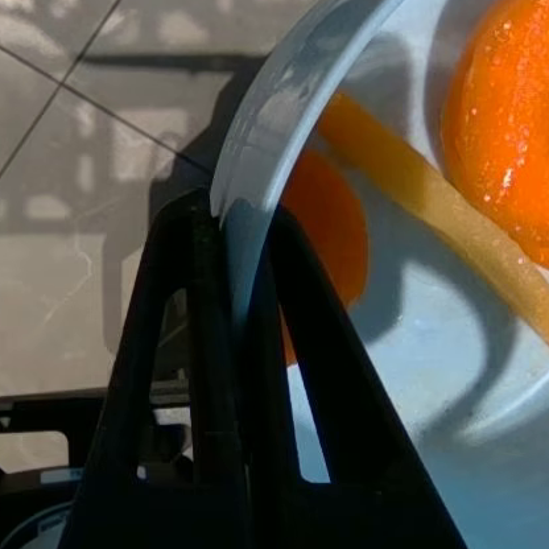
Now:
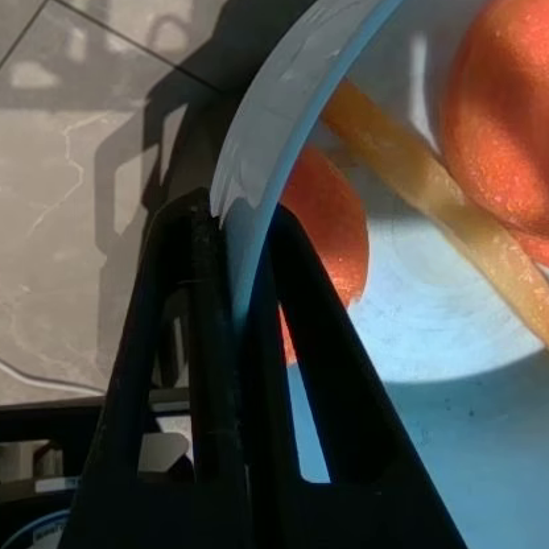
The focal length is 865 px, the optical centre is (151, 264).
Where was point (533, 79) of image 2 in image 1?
moved
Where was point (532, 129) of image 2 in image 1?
moved
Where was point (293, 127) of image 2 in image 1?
on the gripper
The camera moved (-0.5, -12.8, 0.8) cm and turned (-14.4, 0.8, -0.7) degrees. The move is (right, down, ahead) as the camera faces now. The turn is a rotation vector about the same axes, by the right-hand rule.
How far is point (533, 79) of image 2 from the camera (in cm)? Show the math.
In image 1: it moved, so can't triangulate
Depth ≈ 12.8 cm
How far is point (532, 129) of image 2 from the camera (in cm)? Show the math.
In image 1: it moved, so can't triangulate
Depth ≈ 13.1 cm
